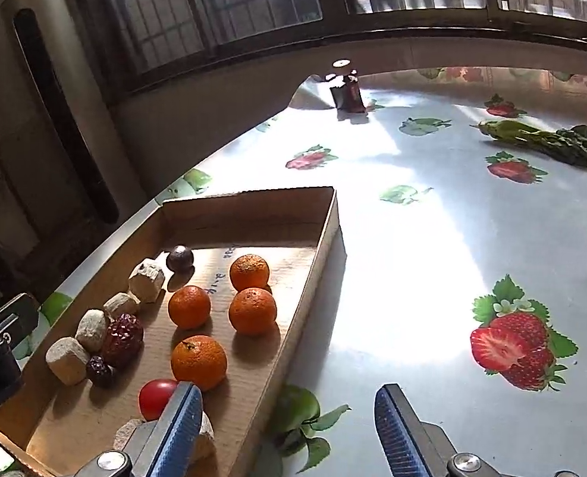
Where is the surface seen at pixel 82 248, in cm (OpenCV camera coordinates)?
(-105.3, 1.9, 161.2)

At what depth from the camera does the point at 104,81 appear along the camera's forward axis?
69.23 inches

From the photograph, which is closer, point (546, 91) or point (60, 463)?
point (60, 463)

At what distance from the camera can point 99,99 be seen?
1.683 metres

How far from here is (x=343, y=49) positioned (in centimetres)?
126.1

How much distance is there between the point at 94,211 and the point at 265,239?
1855 mm

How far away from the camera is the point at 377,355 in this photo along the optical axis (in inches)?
8.33

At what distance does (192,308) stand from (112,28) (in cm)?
220.6

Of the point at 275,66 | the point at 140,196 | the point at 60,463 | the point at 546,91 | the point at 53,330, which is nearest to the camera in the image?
the point at 60,463

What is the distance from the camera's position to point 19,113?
1433 mm

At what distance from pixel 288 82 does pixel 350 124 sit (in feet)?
3.169

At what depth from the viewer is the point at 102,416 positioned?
0.209 metres

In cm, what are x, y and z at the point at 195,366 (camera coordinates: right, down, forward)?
(-5.8, 7.4, 19.9)

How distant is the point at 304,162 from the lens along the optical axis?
0.492 m

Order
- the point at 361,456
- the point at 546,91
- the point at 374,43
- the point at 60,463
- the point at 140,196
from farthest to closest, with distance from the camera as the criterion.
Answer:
the point at 140,196 → the point at 374,43 → the point at 546,91 → the point at 60,463 → the point at 361,456

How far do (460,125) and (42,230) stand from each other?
198.2 centimetres

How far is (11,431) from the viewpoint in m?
0.188

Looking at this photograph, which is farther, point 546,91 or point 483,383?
point 546,91

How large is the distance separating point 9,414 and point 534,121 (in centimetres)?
76.4

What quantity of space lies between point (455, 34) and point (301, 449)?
1.332 m

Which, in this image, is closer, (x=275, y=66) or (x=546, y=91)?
(x=546, y=91)

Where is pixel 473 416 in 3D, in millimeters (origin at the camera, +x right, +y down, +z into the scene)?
(98, 91, 161)

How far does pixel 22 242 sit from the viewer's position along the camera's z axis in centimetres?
157.1
